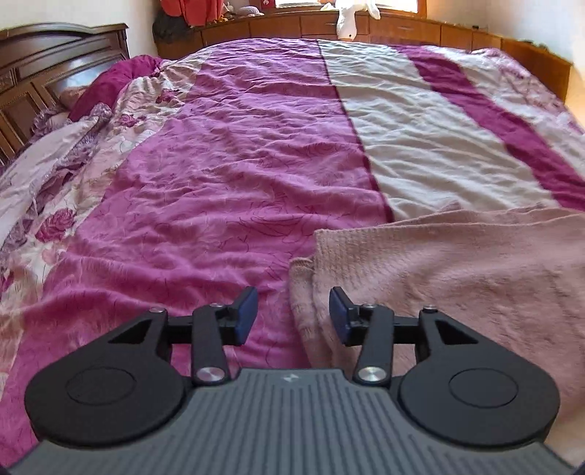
Find the bed and give the pixel. If something is missing from the image, reply 'n/a'.
(234, 190)
Find the pink knit sweater. Give the pixel, then the depth in inches. If something is missing from the image, reply 'n/a'.
(456, 277), 7.9 inches
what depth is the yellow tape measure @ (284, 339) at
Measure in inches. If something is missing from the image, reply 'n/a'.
n/a
What's the range from the camera to point (169, 114), in inches?
around 25.0 inches
At what distance from the camera does point (461, 265) appear, in inches?
around 8.4 inches
